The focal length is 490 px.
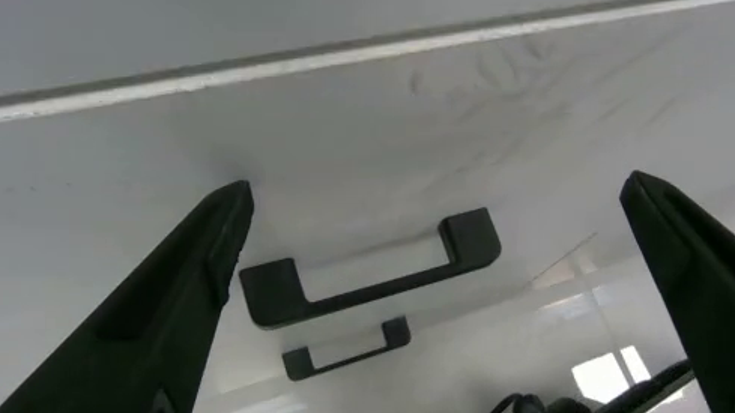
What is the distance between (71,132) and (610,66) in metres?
0.125

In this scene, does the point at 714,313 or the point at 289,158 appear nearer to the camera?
the point at 714,313

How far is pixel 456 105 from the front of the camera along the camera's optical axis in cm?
12.0

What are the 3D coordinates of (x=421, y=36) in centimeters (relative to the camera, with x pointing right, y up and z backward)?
(1.1, 3.4, -10.0)

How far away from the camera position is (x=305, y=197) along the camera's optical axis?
0.475 ft

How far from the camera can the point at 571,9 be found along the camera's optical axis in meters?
0.105

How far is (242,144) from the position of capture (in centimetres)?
11.3

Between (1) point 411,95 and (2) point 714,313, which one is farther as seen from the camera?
(1) point 411,95

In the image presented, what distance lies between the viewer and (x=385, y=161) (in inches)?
5.38

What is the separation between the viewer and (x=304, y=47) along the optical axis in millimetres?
95

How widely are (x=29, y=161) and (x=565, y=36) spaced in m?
0.117

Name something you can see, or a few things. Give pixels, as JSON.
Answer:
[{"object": "drawer handle", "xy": [378, 292]}]

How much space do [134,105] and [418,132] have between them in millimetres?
64

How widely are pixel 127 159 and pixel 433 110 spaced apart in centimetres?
6.8

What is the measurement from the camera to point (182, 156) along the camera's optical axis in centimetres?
11.1

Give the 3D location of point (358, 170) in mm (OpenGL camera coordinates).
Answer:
(-2, 10, -137)

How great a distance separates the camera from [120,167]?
0.364 feet
